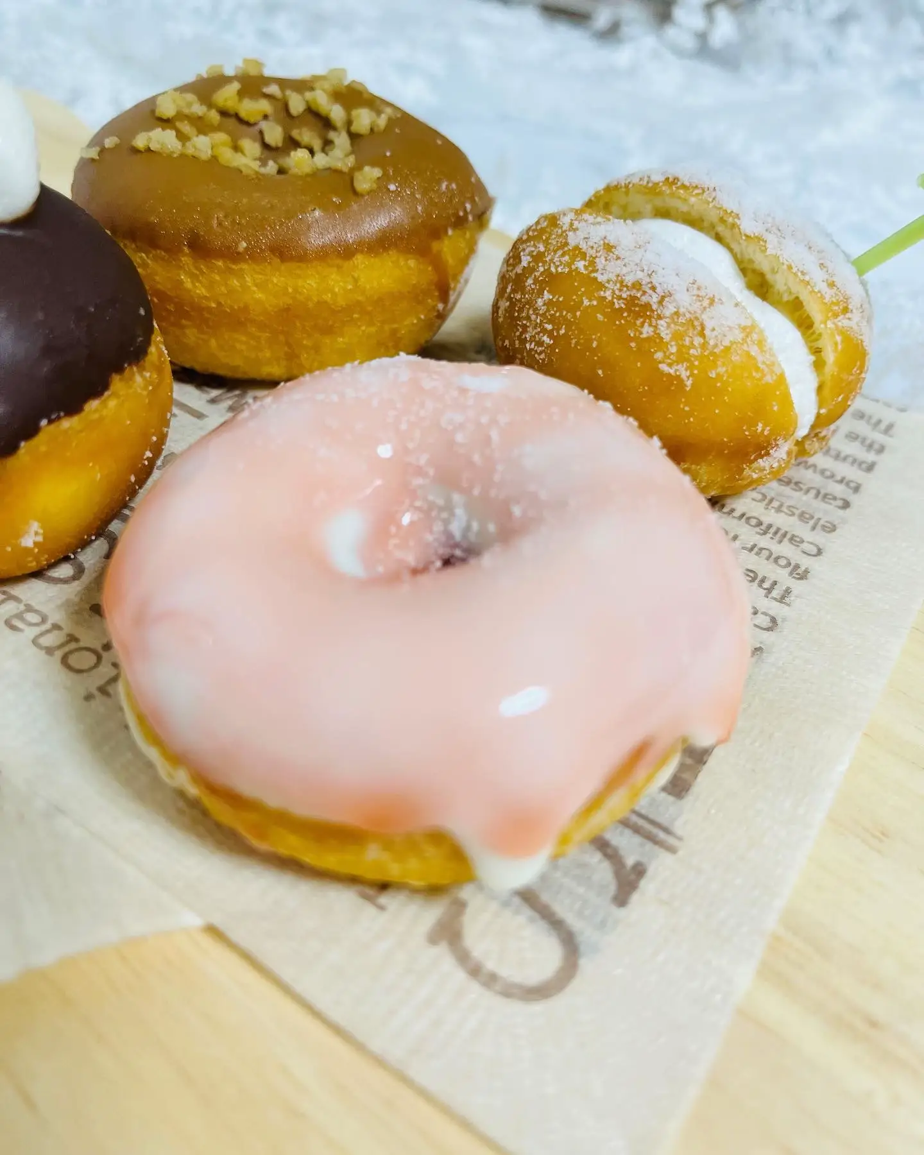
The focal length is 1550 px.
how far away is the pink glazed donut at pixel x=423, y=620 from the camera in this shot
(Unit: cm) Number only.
20.3
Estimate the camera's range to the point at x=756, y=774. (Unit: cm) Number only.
22.8
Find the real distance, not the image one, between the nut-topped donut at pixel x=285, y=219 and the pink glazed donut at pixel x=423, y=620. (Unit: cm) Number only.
10.0
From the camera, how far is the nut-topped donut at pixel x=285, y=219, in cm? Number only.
27.2
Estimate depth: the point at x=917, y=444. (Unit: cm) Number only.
29.8
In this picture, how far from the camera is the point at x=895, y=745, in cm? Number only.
24.1
